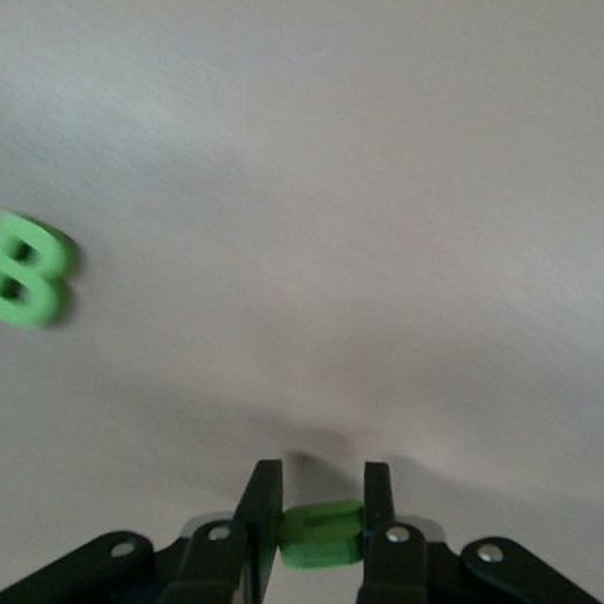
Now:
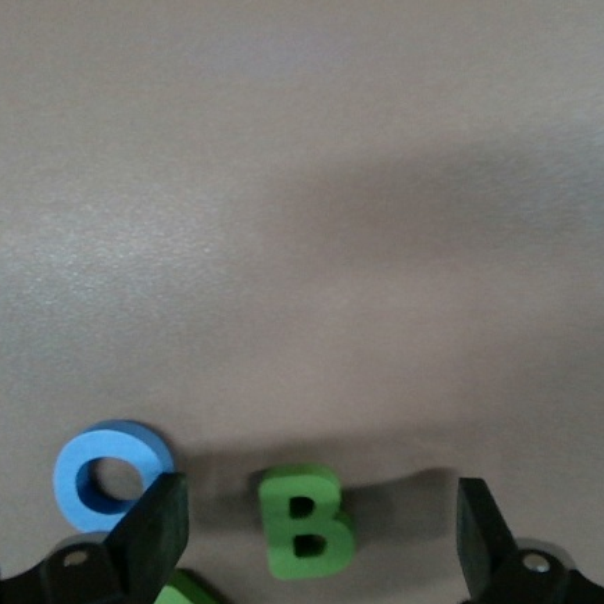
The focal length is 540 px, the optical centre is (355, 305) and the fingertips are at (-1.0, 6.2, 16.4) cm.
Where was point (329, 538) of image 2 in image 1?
[34, 295]
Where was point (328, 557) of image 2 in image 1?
[22, 310]
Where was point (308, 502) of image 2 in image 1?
[33, 254]
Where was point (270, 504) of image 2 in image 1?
out of view
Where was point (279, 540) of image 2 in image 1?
out of view
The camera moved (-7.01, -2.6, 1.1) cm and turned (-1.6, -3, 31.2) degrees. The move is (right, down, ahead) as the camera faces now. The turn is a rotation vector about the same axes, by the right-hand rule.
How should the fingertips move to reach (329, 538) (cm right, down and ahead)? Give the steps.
Match in image 1: (34, 295)
Lens distortion: small
Corrected for the turn = (34, 295) rotated by (1.6, 3, -31.2) degrees = (107, 436)
Disparity in x = 107 − 329 = -222 px
Pixels from centre = 107 − 355 = -248 px
Depth = (focal length × move right − pixels from centre × move ahead) / disparity = (540 × (-7.01) − (-248) × 1.1) / (-222) = (-3785.4 − (-272.8)) / (-222) = -3512.6 / (-222) = 15.8 cm
Right of the camera = (x − centre x) × depth / focal length = (329 − 355) × 15.8 / 540 = -0.8 cm
Down from the camera = (y − centre y) × depth / focal length = (538 − 305) × 15.8 / 540 = 6.8 cm
From the fingertips = (right, down, depth) − fingertips = (-0.8, 6.8, 15.8) − (-1.0, 6.2, 16.4) = (0.2, 0.6, -0.6) cm
Is that point where the fingertips would close? yes
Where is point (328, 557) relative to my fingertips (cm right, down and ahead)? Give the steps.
Match in image 1: (22, 310)
Lens distortion: small
Corrected for the turn = (22, 310) rotated by (1.6, 3, -31.2) degrees = (104, 455)
Disparity in x = 104 − 328 = -224 px
Pixels from centre = 104 − 355 = -251 px
Depth = (focal length × move right − pixels from centre × move ahead) / disparity = (540 × (-7.01) − (-251) × 1.1) / (-224) = (-3785.4 − (-276.1)) / (-224) = -3509.3 / (-224) = 15.7 cm
Right of the camera = (x − centre x) × depth / focal length = (328 − 355) × 15.7 / 540 = -0.8 cm
Down from the camera = (y − centre y) × depth / focal length = (557 − 305) × 15.7 / 540 = 7.3 cm
From the fingertips = (right, down, depth) − fingertips = (-0.8, 7.3, 15.7) − (-1.0, 6.2, 16.4) = (0.2, 1.1, -0.7) cm
Is that point where the fingertips would close? maybe
